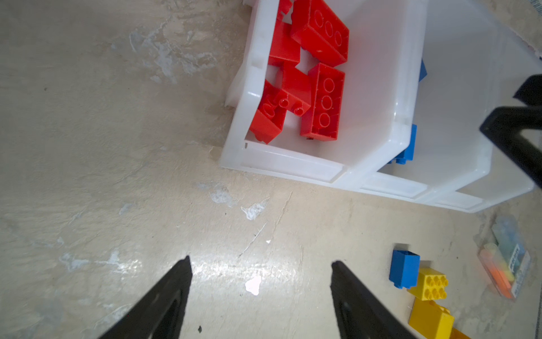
Along the viewing direction, how far away is the surface at column 436, row 122? Write numbers in words.
Answer: twenty-two centimetres
From this vantage point, how far off is the surface at column 179, row 33? Write numbers in words.
Answer: sixteen centimetres
The surface at column 338, row 308 is how far from the camera? Write numbers in words.
Answer: nine centimetres
closer to camera: the surface at column 57, row 203 or the surface at column 223, row 15?
Answer: the surface at column 57, row 203
